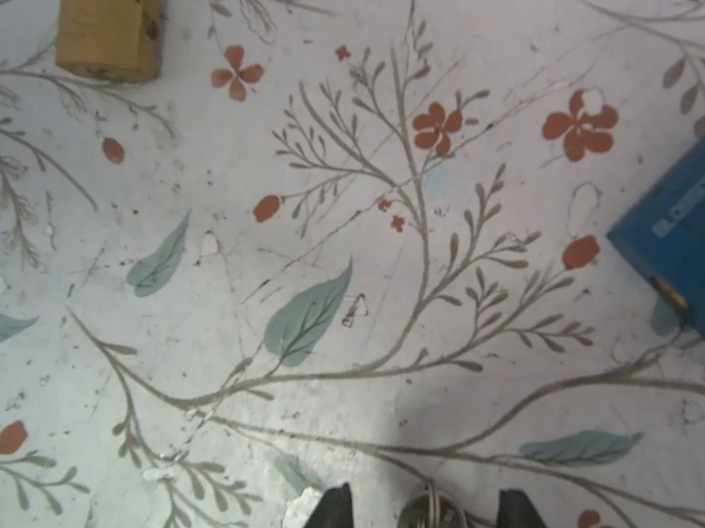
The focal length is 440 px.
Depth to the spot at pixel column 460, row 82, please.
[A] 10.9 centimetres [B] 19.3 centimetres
[A] 10.9 centimetres
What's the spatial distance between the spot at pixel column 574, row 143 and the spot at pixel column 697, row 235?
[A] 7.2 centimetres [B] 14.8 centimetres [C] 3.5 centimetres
[C] 3.5 centimetres
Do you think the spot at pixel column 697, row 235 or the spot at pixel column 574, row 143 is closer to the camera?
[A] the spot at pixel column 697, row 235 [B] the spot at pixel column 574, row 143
[A] the spot at pixel column 697, row 235
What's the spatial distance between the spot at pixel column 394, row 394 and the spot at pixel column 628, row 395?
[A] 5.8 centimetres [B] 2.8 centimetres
[A] 5.8 centimetres
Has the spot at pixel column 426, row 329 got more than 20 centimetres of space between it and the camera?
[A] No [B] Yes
[A] No
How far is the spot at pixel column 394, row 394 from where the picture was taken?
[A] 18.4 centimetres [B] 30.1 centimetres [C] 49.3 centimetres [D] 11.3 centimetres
[D] 11.3 centimetres
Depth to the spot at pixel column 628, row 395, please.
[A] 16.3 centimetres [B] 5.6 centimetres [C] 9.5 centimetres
[C] 9.5 centimetres
